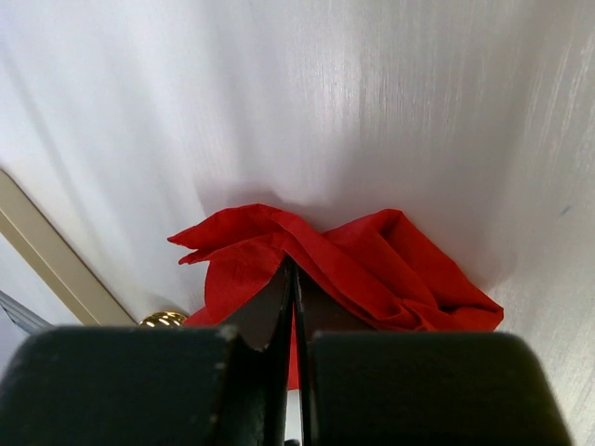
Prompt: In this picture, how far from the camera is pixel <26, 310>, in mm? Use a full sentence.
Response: The range from the camera to pixel <26, 310> is 530 mm.

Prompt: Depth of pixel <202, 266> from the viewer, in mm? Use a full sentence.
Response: In this image, the depth of pixel <202, 266> is roughly 192 mm.

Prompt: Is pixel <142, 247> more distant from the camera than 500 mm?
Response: no

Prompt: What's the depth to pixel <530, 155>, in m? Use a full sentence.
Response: Along the camera's viewing axis, pixel <530, 155> is 0.085 m out.

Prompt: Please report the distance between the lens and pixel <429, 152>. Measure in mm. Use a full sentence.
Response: In this image, the depth of pixel <429, 152> is roughly 97 mm.

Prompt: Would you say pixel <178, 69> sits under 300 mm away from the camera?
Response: yes

